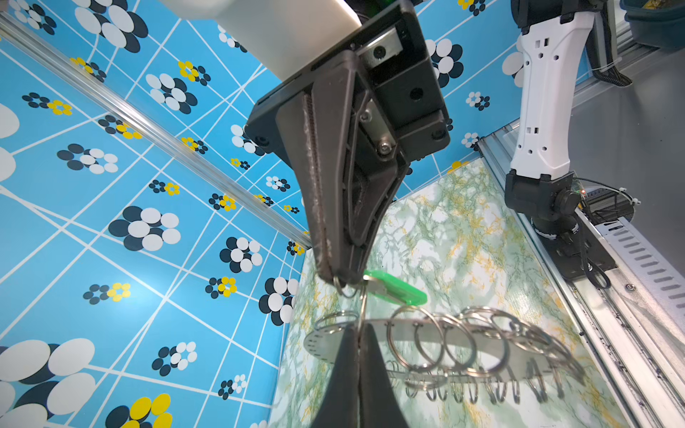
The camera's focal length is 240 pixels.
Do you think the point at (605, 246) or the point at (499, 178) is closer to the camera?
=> The point at (605, 246).
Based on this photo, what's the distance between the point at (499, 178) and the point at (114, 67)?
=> 98.5 centimetres.
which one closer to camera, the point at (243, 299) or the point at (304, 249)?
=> The point at (243, 299).
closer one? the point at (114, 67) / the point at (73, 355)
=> The point at (73, 355).
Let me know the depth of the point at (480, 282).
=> 48.2 centimetres.
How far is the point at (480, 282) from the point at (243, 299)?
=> 64.0 centimetres.
